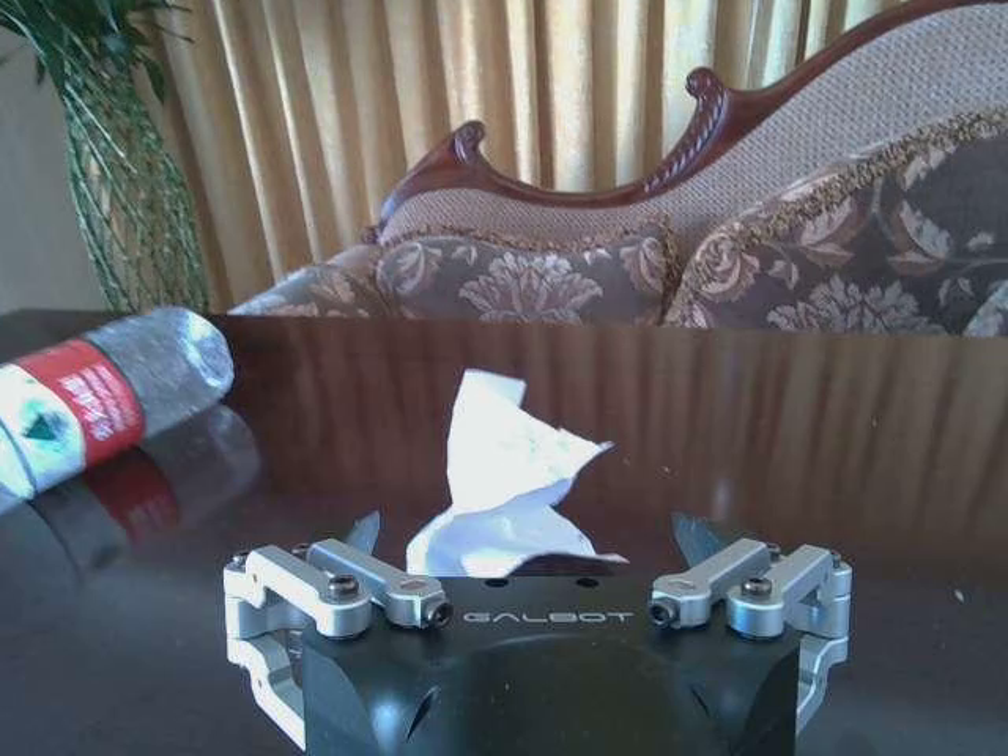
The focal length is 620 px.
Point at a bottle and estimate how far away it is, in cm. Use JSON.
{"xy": [103, 400], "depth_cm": 30.0}
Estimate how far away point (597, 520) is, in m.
0.251
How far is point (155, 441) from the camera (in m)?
0.341
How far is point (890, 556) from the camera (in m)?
0.211
